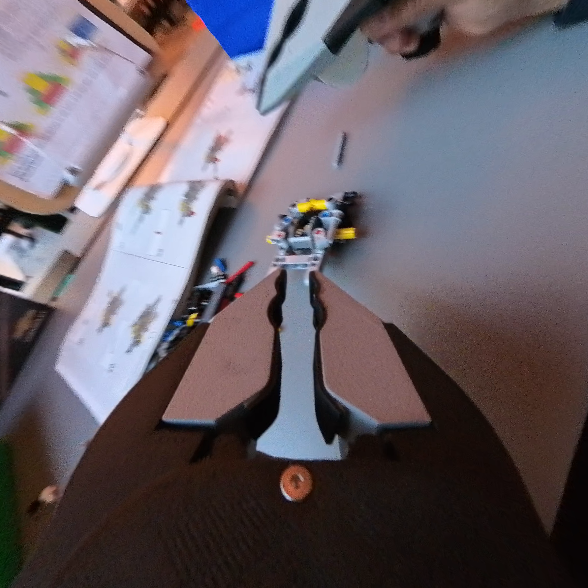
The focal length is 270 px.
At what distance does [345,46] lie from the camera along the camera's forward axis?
0.18m

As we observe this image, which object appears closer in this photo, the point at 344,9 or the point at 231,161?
the point at 344,9

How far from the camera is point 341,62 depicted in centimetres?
18.3

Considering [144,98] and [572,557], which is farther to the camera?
[144,98]

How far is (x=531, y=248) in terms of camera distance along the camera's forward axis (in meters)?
0.14

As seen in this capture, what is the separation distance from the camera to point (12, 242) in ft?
10.48

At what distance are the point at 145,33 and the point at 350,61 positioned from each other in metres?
0.45

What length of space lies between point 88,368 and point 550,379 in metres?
0.40

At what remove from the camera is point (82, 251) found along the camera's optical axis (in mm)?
457

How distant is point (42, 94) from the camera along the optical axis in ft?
1.24

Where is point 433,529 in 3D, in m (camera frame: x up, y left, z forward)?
(-0.039, -0.023, 0.043)

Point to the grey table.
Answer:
(462,220)

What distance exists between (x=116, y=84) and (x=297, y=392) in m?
0.53

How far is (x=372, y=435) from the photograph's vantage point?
6.1cm

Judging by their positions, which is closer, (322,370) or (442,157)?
(322,370)

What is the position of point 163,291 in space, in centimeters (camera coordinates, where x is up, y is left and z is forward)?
(0.2, 13.3, 27.4)

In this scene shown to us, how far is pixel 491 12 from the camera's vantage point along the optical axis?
0.17 meters

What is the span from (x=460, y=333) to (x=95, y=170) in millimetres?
509

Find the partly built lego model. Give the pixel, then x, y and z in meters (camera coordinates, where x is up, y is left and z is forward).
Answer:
(311, 227), at (0.047, -0.013, 0.190)
